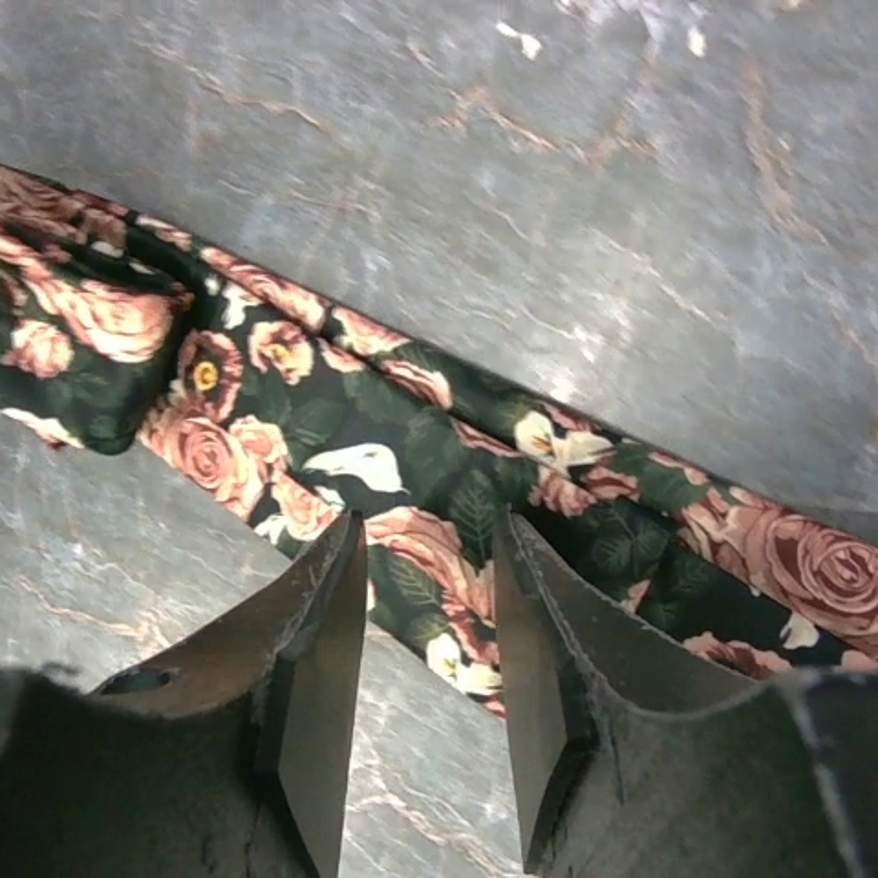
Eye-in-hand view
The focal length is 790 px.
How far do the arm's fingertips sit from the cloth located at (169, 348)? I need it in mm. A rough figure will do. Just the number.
81
